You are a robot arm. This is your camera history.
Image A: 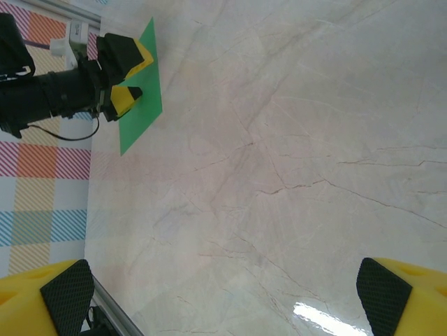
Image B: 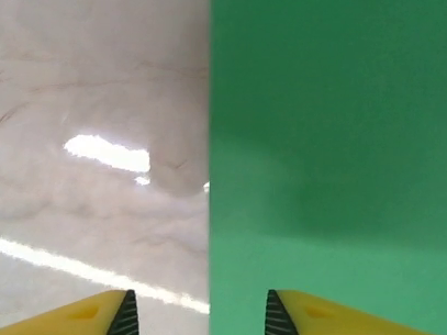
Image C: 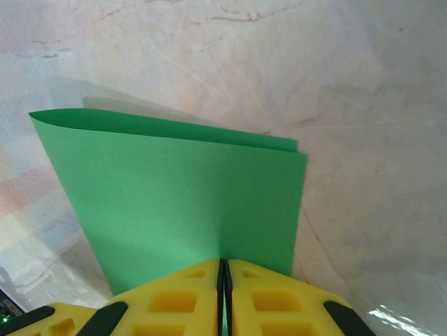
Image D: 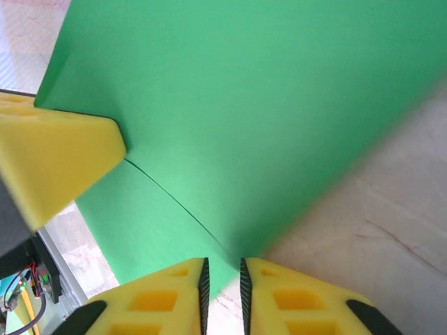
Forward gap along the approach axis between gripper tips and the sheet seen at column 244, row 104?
Close to 1.1 centimeters.
